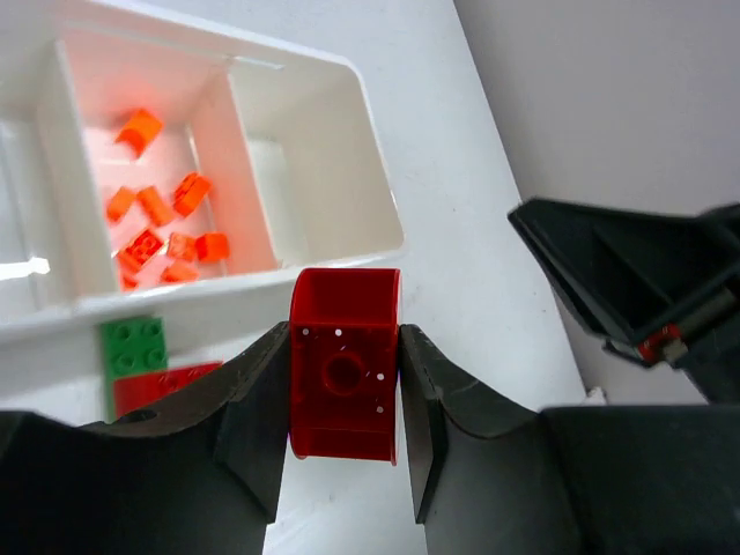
Identify whichever of pixel (441, 493) and pixel (280, 361) lies farther from the camera.
Pixel (280, 361)
Identify whichever of pixel (36, 80) and pixel (132, 121) lies farther from the camera.
Pixel (132, 121)
Identify whichever of pixel (467, 530) and pixel (572, 16) lies farther from the camera.
Pixel (572, 16)
What's the depth to pixel (445, 17)?
621 millimeters
Any idea how far pixel (445, 17) is from pixel (280, 361)?
650 millimeters
